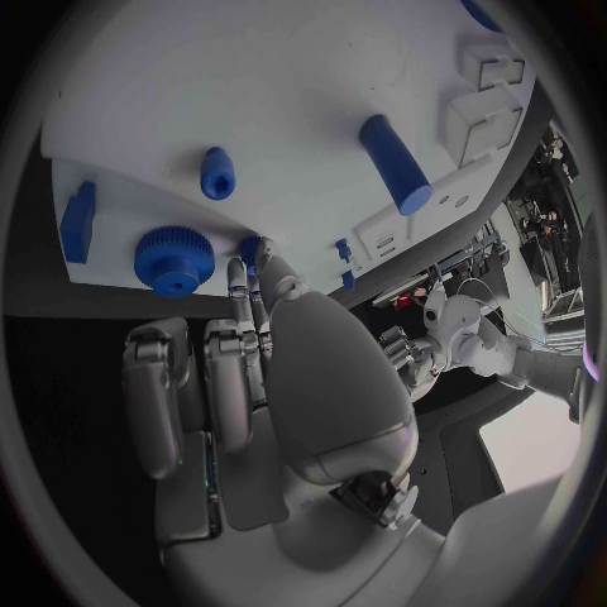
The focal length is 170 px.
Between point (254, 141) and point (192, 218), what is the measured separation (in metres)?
0.06

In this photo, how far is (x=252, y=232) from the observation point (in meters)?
0.12

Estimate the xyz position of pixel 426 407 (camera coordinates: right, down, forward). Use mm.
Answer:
(2366, 1554, 2393)

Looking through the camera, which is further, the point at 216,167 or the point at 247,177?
the point at 247,177

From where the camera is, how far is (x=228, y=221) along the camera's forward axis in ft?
0.34

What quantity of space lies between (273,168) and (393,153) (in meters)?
0.05

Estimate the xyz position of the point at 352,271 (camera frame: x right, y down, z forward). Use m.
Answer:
(0.091, -0.044, 0.283)

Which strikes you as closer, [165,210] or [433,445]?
[165,210]

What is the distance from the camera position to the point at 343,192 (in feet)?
0.32

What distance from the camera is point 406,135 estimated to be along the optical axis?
66 millimetres

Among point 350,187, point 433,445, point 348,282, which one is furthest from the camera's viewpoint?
point 433,445

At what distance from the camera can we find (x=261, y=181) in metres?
0.07

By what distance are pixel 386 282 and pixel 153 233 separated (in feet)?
1.85

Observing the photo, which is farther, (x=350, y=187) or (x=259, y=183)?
(x=350, y=187)

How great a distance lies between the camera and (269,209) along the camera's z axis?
0.303ft

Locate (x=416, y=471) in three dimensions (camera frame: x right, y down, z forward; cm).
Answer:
(142.1, 162.7, 136.7)

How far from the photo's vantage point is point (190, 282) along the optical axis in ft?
0.36

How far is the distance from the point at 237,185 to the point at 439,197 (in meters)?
0.20

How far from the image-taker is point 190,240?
3.67 inches

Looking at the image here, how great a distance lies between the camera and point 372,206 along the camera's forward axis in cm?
13.7

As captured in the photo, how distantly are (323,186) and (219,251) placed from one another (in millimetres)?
89

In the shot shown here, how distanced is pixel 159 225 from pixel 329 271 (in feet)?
0.70

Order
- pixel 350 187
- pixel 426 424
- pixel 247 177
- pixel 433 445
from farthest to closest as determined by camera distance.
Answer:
1. pixel 426 424
2. pixel 433 445
3. pixel 350 187
4. pixel 247 177
